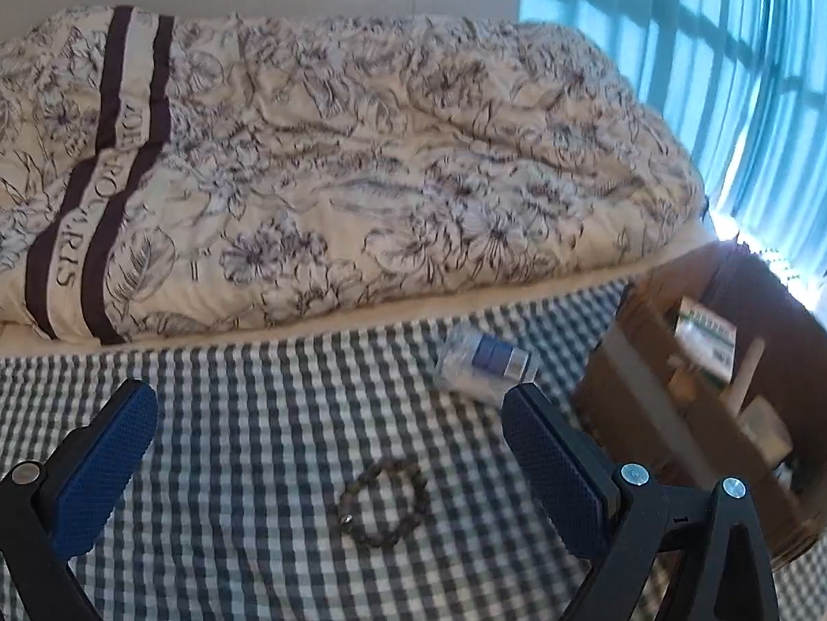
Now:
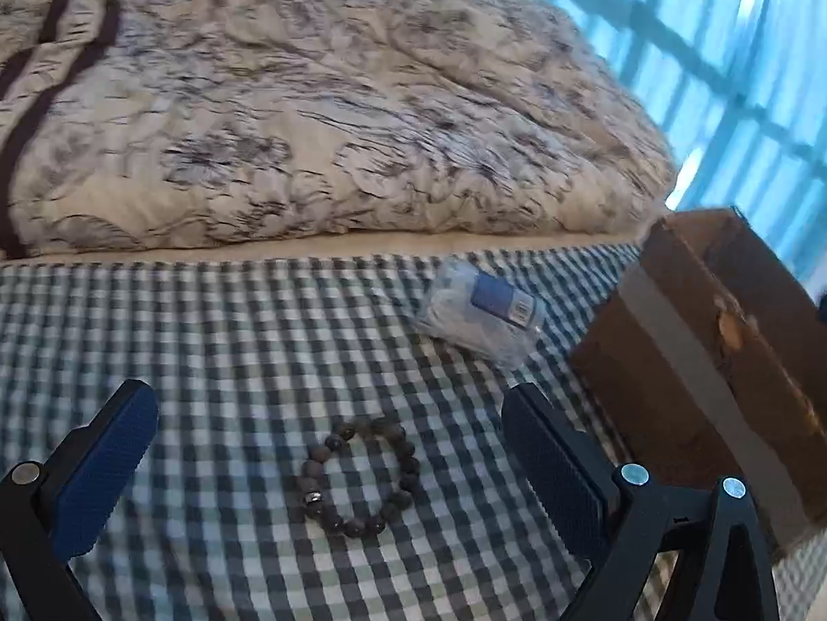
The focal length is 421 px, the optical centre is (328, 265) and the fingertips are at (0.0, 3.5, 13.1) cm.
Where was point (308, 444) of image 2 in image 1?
[345, 480]
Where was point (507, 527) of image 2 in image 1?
[507, 540]
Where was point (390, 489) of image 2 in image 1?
[406, 512]
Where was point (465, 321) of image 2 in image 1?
[472, 378]
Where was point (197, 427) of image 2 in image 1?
[263, 471]
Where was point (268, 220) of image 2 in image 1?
[313, 304]
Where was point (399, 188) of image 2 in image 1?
[419, 263]
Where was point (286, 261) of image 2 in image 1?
[330, 335]
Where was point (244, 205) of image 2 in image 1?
[292, 295]
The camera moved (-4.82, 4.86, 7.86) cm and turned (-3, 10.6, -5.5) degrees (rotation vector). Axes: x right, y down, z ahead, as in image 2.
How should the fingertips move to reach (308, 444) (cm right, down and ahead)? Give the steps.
Same point in image 1: (345, 480)
Lens distortion: large, but it mostly cancels out here
With the camera's turn undone = (345, 480) rotated by (3, -10.6, 5.5) degrees = (248, 453)
Disparity in x = 248 - 308 = -60 px
Pixels from centre = 248 - 328 = -80 px
Depth = (focal length × move right - pixels from centre × move ahead) / disparity = (421 × (-4.82) - (-80) × 7.86) / (-60) = (-2029.22 - (-628.8)) / (-60) = -1400.42 / (-60) = 23.3 cm
Right of the camera ≈ -1.2 cm
Down from the camera ≈ 10.6 cm
Offset = (right, down, depth) - fingertips = (-1.2, 10.6, 23.3) - (0.0, 3.5, 13.1) = (-1.2, 7.1, 10.2) cm
Would the fingertips close on that exact spot? no
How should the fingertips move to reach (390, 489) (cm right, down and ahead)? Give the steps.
Same point in image 1: (406, 512)
Lens distortion: large, but it mostly cancels out here
With the camera's turn undone = (406, 512) rotated by (3, -10.6, 5.5) degrees = (304, 483)
Disparity in x = 304 - 390 = -86 px
Pixels from centre = 304 - 328 = -24 px
Depth = (focal length × move right - pixels from centre × move ahead) / disparity = (421 × (-4.82) - (-24) × 7.86) / (-86) = (-2029.22 - (-188.64)) / (-86) = -1840.58 / (-86) = 21.4 cm
Right of the camera ≈ 3.5 cm
Down from the camera ≈ 12.8 cm
Offset = (right, down, depth) - fingertips = (3.5, 12.8, 21.4) - (0.0, 3.5, 13.1) = (3.5, 9.3, 8.3) cm
Would the fingertips close on that exact spot? no
